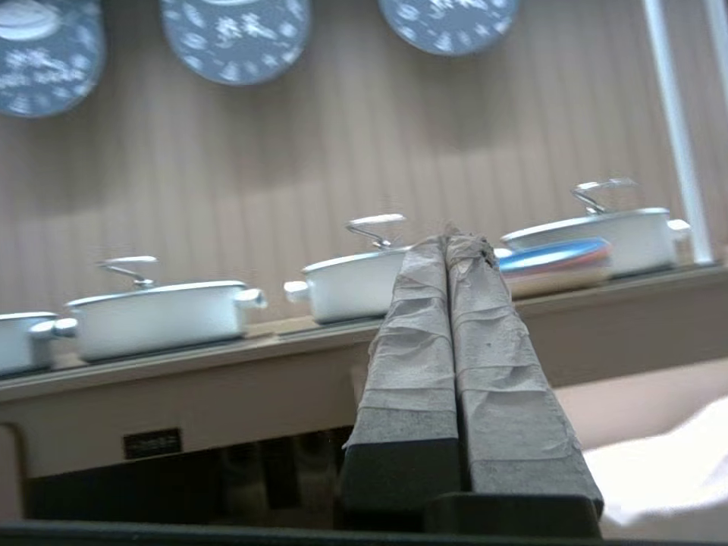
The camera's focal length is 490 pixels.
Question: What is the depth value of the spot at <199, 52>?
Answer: Close to 1026 millimetres.

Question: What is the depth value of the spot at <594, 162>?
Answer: Close to 1167 millimetres.

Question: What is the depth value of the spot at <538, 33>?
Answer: Close to 1186 millimetres.

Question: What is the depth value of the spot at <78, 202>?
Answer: Close to 1235 millimetres.

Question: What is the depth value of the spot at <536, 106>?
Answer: Close to 1179 millimetres.

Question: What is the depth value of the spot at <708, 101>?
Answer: Close to 1066 millimetres.

